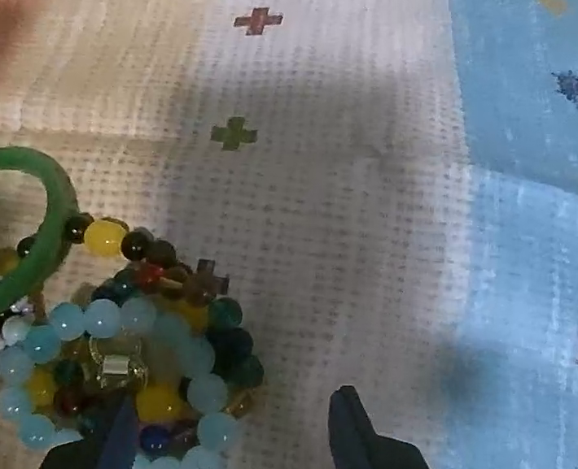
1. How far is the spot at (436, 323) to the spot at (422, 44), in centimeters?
11.6 cm
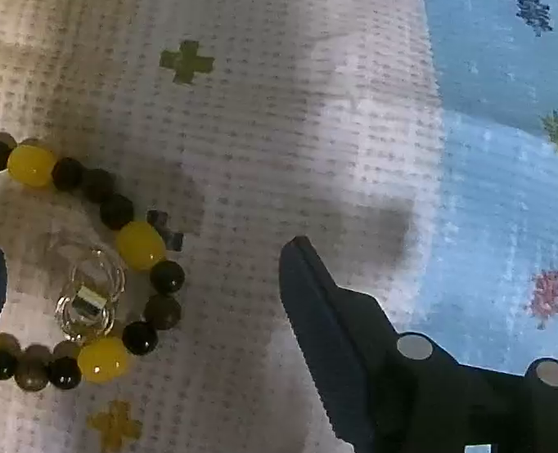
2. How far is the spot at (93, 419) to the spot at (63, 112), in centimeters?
9.1 cm
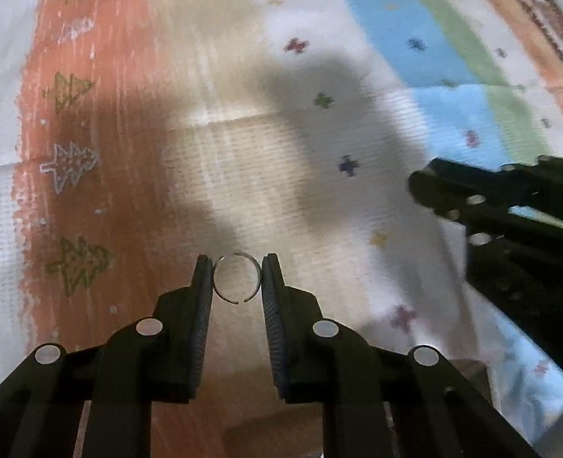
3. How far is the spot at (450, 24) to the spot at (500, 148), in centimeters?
17.9 cm
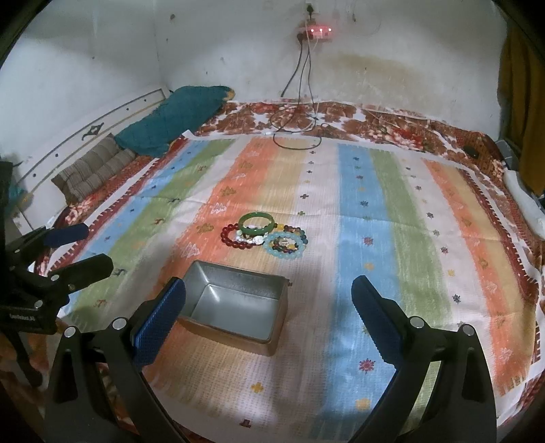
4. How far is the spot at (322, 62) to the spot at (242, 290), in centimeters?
104.1 cm
